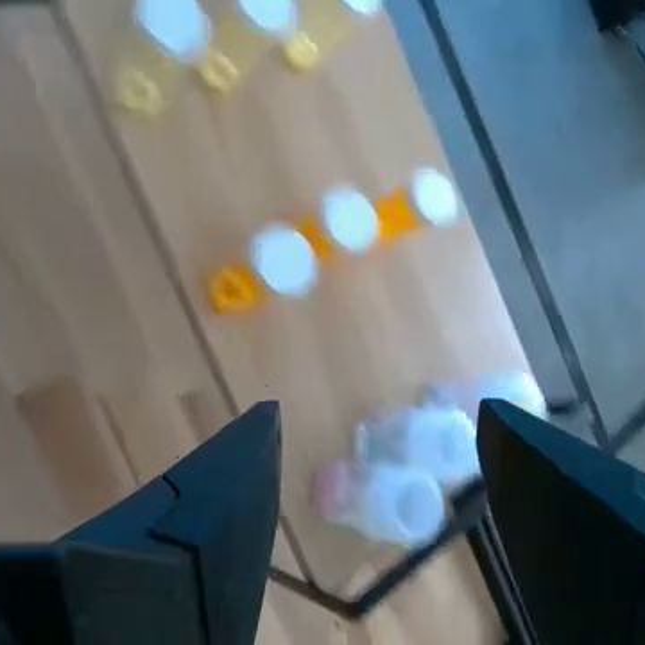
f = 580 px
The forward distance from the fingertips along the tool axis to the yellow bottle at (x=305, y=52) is 25 cm.
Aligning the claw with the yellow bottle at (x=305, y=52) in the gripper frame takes 3 cm to the left and 8 cm up.
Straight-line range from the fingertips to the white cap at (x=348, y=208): 15 cm.
